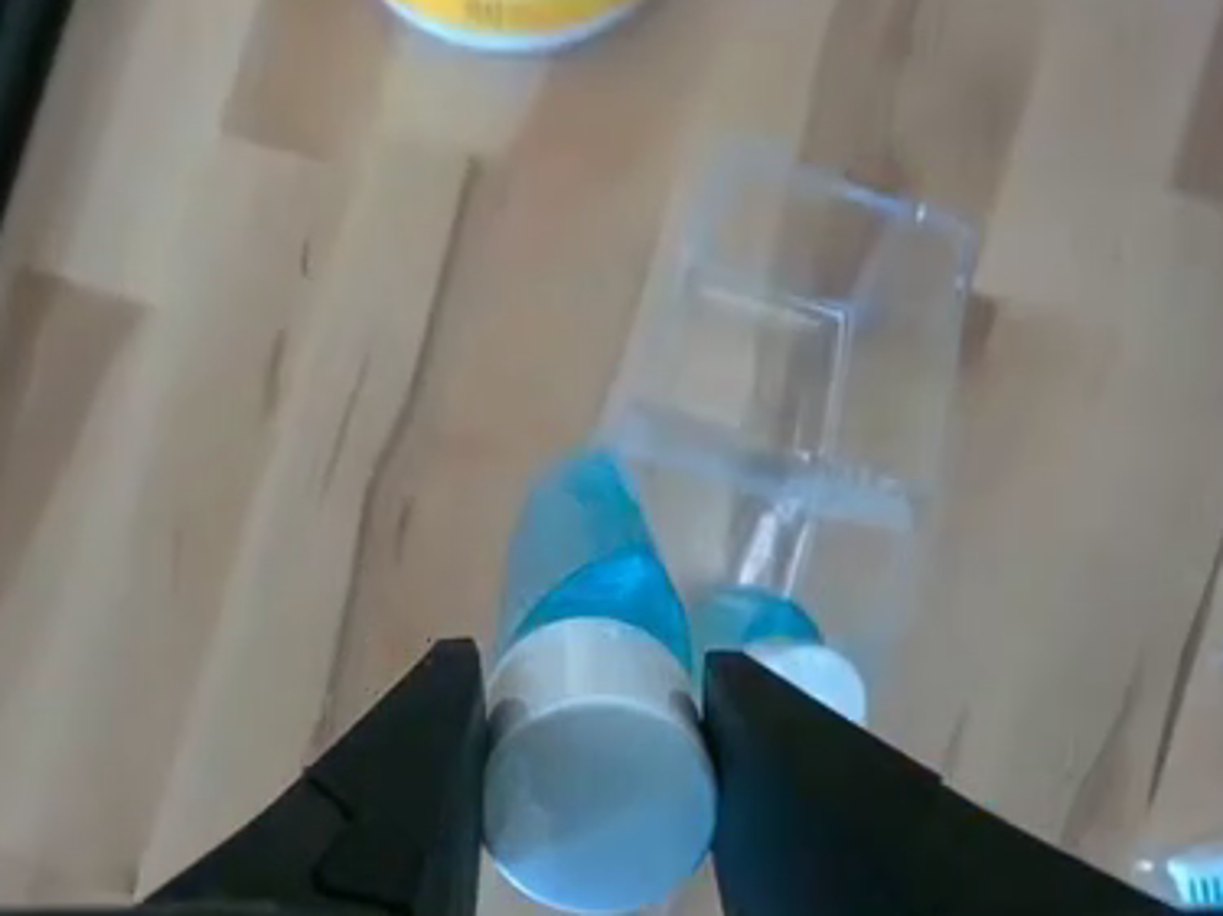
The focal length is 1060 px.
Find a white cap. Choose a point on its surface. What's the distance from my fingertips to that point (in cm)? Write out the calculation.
Where the fingertips would meet: pixel (590, 694), depth ~ 11.0 cm
White cap: pixel (601, 770), depth ~ 9.2 cm
Ahead = object depth - fingertip depth = 9.2 - 11.0 = -1.8 cm
Right of the fingertips ~ -0.1 cm
Down from the fingertips ~ 0.4 cm
Straight-line distance = sqrt(ahead**2 + right**2 + down**2) = sqrt((-1.8)**2 + (-0.1)**2 + 0.4**2) = 1.8 cm
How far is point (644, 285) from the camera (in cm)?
32.1
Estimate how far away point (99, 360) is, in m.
0.33
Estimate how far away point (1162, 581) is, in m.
0.31
